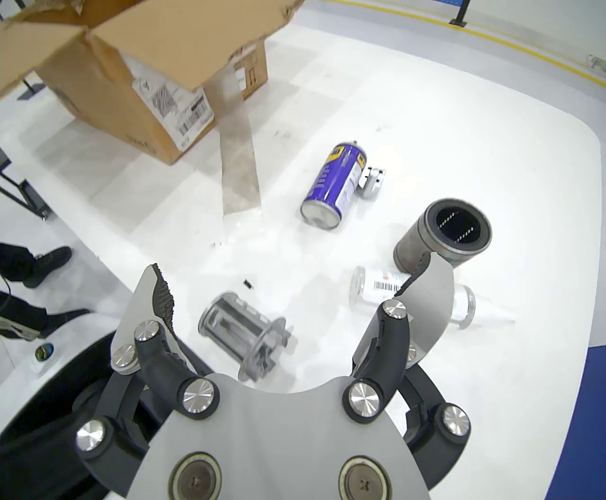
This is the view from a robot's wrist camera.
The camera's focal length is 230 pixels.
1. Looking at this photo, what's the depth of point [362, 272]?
20.0 centimeters
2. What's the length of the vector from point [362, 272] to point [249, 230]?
13.5 centimeters
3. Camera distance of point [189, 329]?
22.1 centimeters
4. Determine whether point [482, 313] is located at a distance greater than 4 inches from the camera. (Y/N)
Y
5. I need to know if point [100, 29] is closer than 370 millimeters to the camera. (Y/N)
Y
